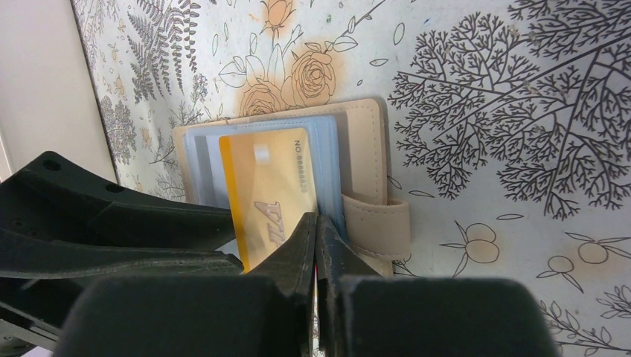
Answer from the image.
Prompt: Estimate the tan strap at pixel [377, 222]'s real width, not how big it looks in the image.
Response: Looks like 2.7 centimetres.

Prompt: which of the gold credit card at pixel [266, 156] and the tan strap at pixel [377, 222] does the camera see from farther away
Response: I'd go with the gold credit card.

